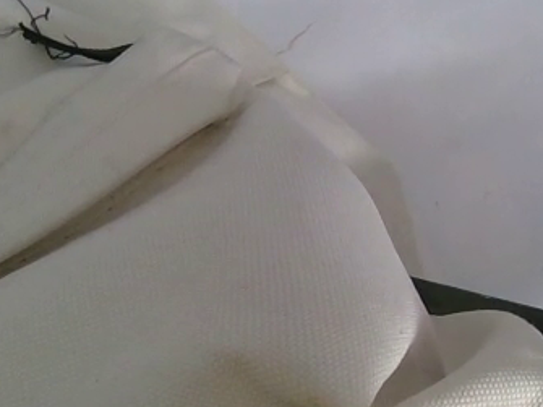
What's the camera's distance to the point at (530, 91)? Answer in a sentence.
Along the camera's viewing axis, the point at (530, 91) is 0.429 meters out.
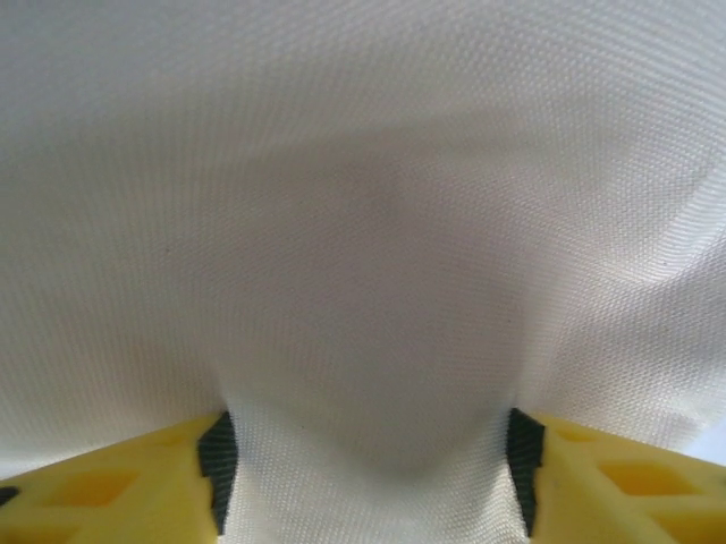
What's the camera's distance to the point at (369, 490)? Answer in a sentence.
Along the camera's viewing axis, the point at (369, 490) is 0.101 meters out.
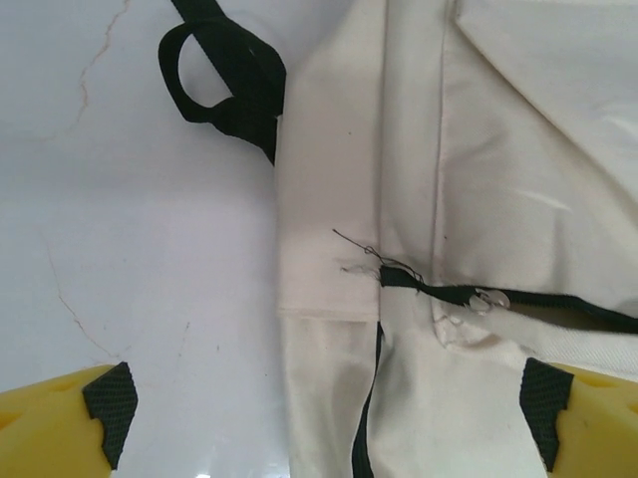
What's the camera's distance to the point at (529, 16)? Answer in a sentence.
Along the camera's viewing axis, the point at (529, 16) is 0.191 meters out.
